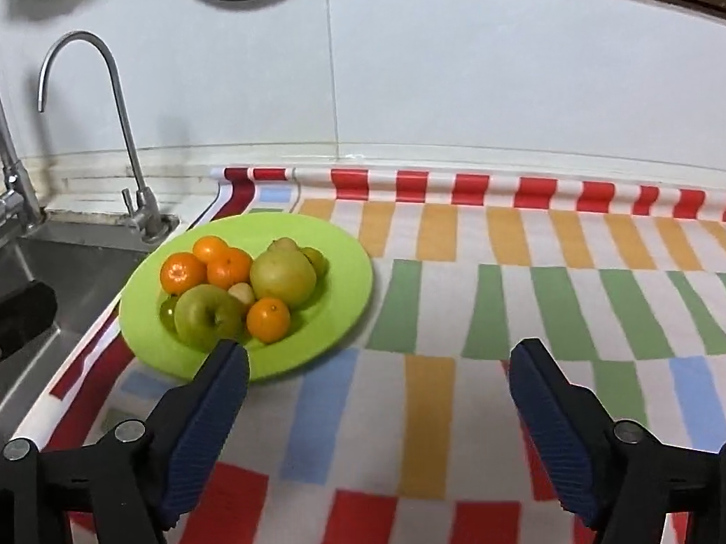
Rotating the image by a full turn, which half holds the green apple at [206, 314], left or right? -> Left
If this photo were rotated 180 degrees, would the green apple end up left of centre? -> No
